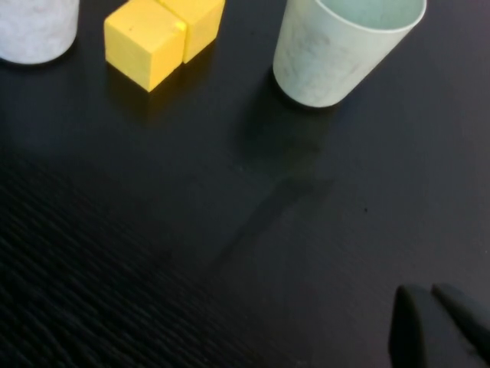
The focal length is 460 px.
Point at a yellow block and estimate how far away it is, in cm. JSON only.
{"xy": [143, 34], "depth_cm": 28.4}
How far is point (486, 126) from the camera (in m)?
0.38
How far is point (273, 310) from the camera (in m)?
0.27
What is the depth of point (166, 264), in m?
0.27
